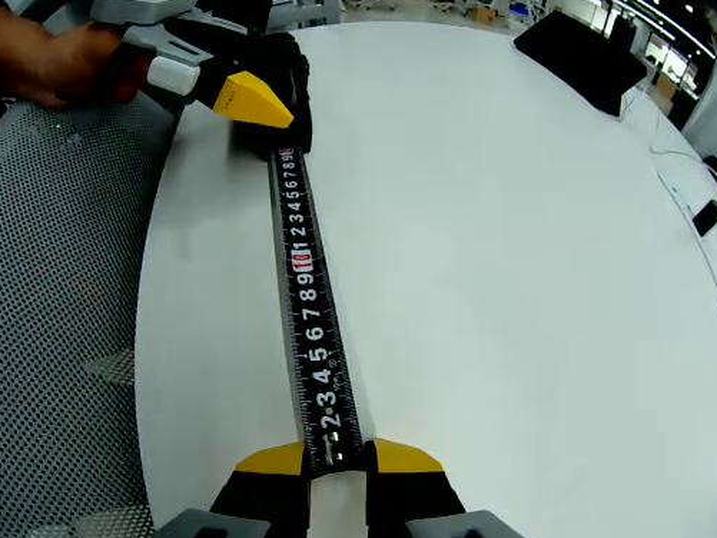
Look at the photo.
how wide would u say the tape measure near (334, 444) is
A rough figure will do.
1 in.
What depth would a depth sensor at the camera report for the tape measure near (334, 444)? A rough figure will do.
4 in.
